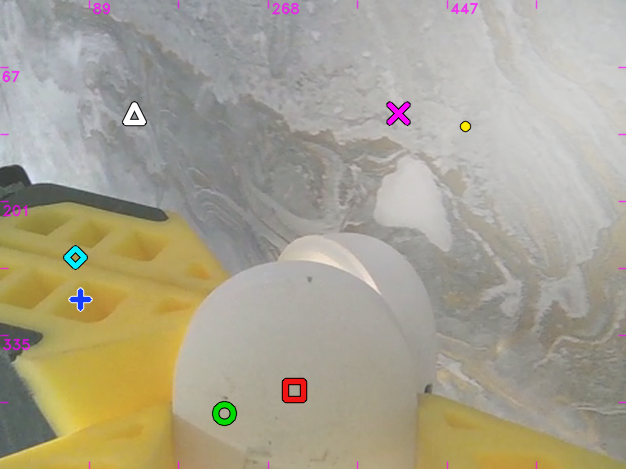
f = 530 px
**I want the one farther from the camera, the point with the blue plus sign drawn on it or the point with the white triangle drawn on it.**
the point with the white triangle drawn on it

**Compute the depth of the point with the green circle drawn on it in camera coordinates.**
about 8.0 cm

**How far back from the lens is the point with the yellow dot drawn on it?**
about 10.1 cm

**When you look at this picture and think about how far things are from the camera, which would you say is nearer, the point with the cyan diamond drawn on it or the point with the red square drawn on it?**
the point with the red square drawn on it

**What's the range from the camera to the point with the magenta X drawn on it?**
about 11.3 cm

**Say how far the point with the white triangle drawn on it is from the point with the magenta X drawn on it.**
about 14.3 cm

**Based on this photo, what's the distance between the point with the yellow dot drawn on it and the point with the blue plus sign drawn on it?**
about 8.0 cm

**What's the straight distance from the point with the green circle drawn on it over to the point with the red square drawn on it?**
about 1.2 cm

